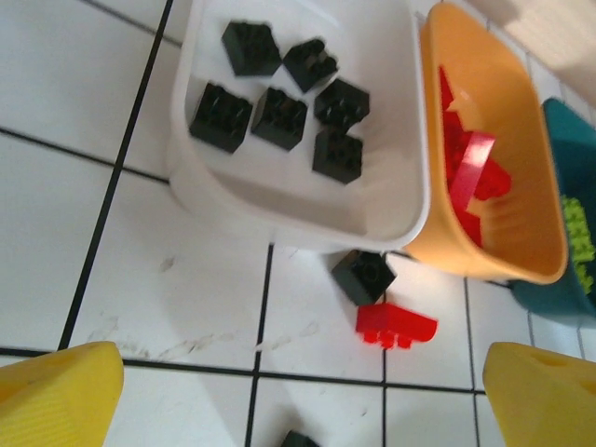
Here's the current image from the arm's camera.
Operator: The orange tray at x=521, y=196 is fixed. To meet it, should the red brick at x=395, y=325 go farther from the camera or closer to the camera? Reply with one of those two words.
Robot: Farther
Operator: Starting from the orange tray at x=521, y=196, which way in the image do you go to reach the red brick at x=395, y=325: up or down?
Robot: Down
Operator: Direction check: does moving the red brick at x=395, y=325 to the orange tray at x=521, y=196 mean going left or right in the image?
Robot: Right
